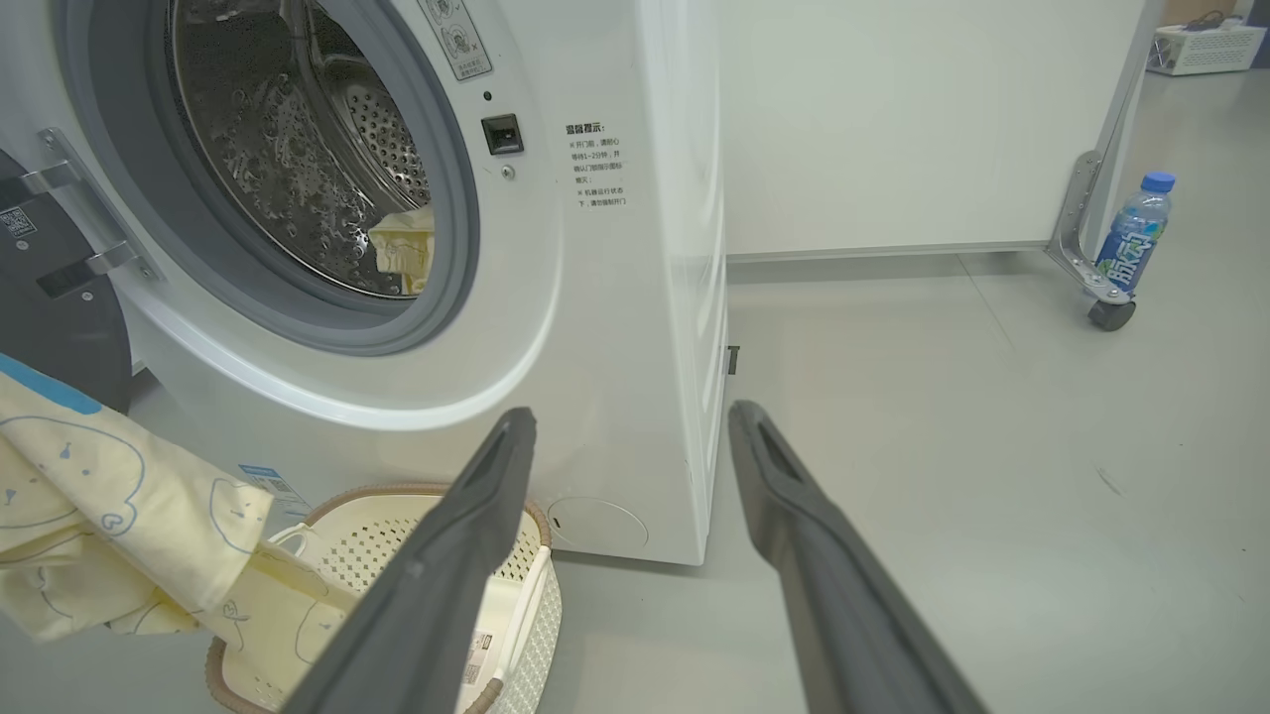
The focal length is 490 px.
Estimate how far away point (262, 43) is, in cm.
46.7
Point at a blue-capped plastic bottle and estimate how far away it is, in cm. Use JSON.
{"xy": [1139, 221], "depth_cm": 73.9}
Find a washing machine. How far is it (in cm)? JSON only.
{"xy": [226, 127], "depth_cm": 44.8}
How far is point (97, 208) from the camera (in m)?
0.39
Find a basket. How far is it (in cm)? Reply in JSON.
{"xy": [350, 534], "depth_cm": 55.4}
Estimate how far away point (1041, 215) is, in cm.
83.3
